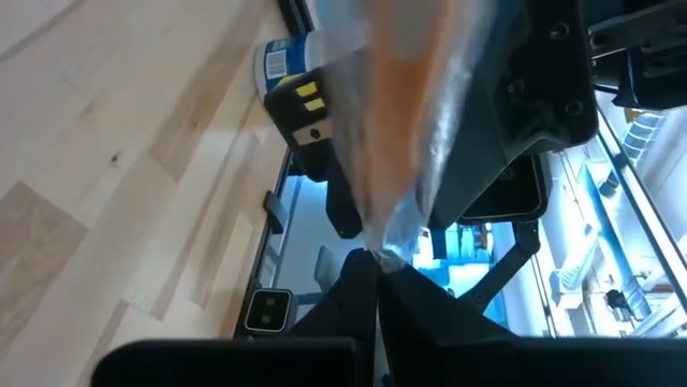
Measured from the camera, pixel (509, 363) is 37 mm away.
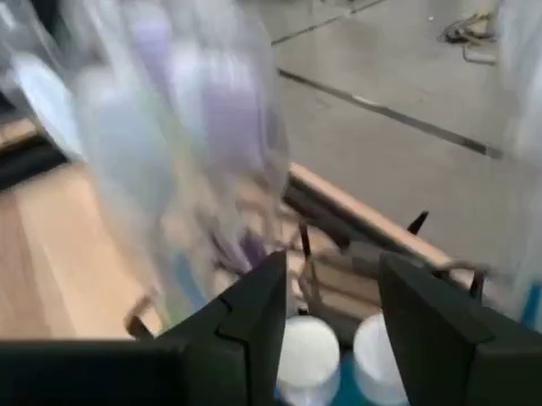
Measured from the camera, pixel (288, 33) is 3302 mm away.
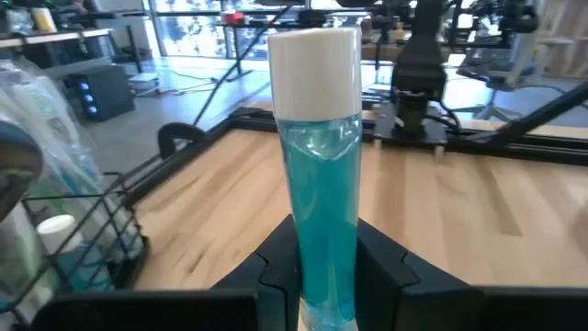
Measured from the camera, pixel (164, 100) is 3519 mm away.
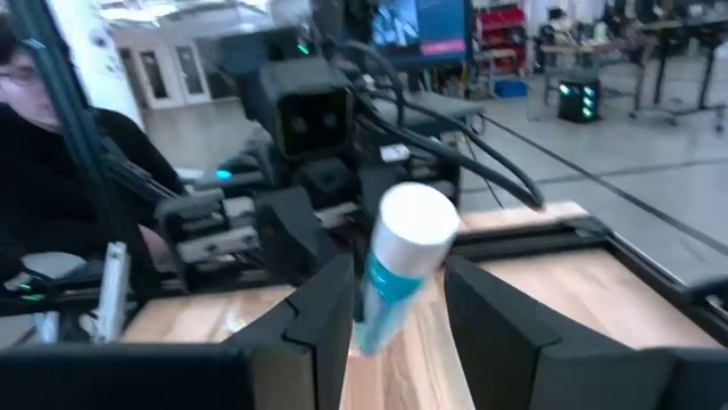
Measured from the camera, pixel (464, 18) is 740 mm away.
